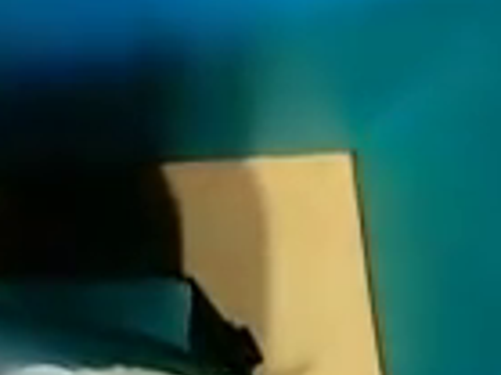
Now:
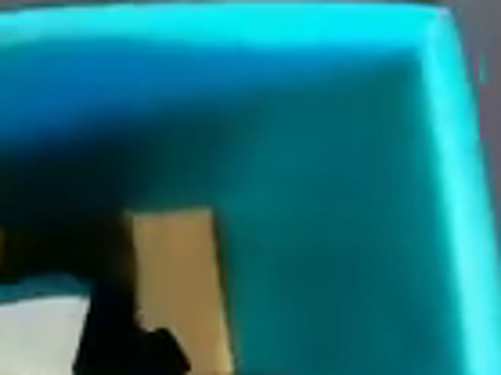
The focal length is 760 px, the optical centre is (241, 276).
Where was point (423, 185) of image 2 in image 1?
out of view
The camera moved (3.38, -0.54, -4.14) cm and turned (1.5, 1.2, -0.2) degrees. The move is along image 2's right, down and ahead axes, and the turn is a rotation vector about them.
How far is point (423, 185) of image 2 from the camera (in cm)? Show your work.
Same point in image 1: out of view, so can't triangulate
Estimated depth ≈ 12.2 cm
